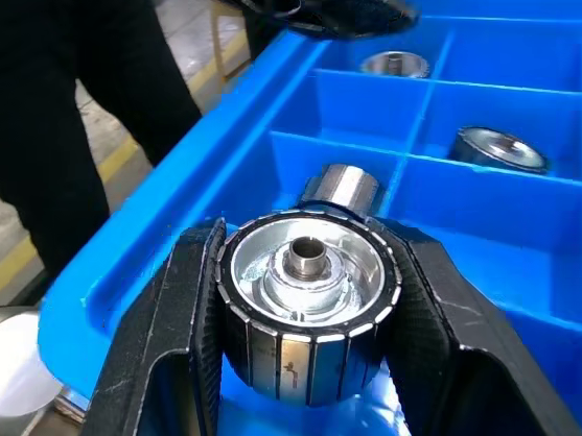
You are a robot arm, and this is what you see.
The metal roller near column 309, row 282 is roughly 1.2 inches across.
